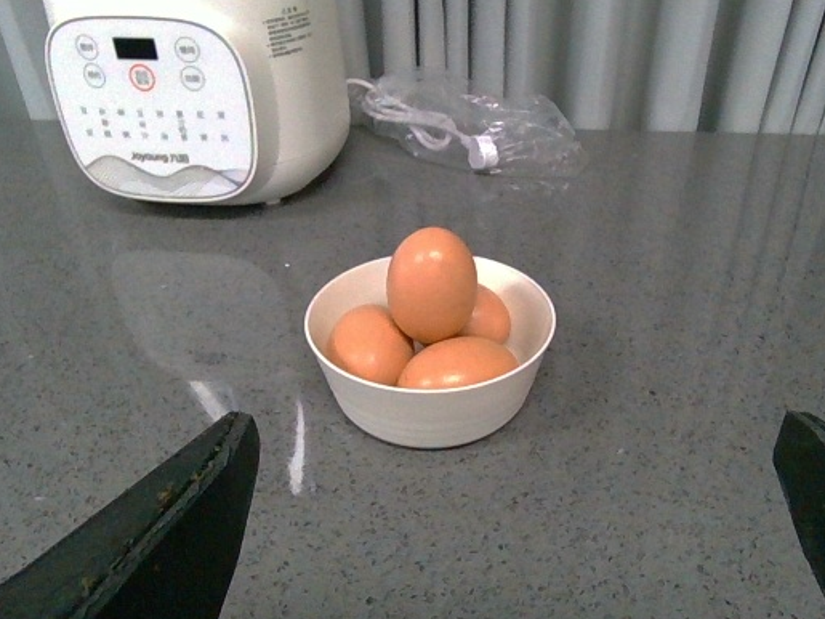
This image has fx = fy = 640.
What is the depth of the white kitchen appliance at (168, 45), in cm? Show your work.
Physical size ≈ 20.8 cm
Endpoints: (47, 57), (336, 30)
Size in pixels = √((336 − 47)² + (57 − 30)²) = 290 px
Depth = focal length × physical size ÷ size in pixels = 640 × 20.8 ÷ 290 = 45.9 cm
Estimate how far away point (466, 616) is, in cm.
22.4
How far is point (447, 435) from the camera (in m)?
0.281
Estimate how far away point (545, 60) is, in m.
0.698
